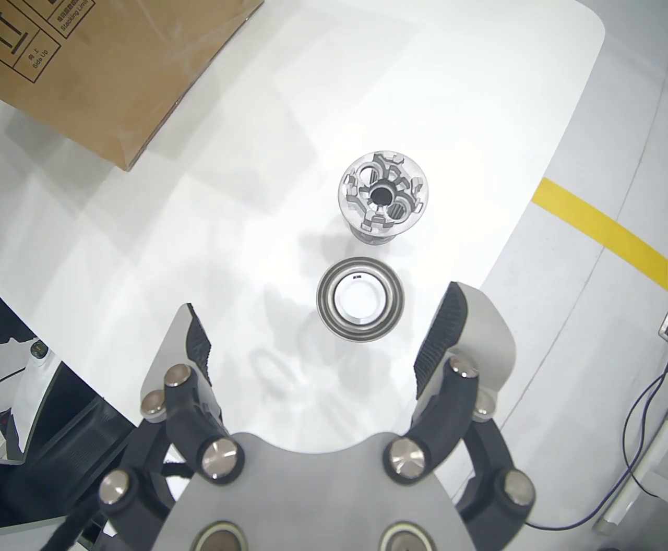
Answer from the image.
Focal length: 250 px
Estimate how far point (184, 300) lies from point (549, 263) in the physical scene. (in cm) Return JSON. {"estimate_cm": 97.7}
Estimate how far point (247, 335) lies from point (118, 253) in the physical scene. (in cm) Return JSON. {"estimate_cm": 16.3}
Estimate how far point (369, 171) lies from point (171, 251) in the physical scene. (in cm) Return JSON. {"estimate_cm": 20.3}
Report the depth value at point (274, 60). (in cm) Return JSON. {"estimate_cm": 23.9}
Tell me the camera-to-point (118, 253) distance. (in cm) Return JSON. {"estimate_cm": 25.1}
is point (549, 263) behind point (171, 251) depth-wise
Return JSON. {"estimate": true}
